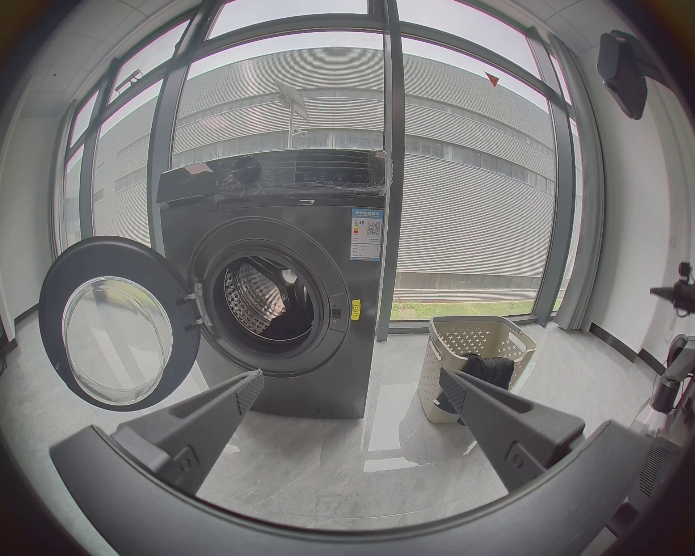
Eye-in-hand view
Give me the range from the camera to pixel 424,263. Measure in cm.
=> 108.3 cm
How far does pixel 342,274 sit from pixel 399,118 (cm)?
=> 86.6 cm
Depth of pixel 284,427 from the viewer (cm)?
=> 55.2 cm
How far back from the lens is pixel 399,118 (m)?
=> 0.721 m
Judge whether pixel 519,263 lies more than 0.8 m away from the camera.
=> Yes
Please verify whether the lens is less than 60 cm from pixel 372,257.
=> Yes
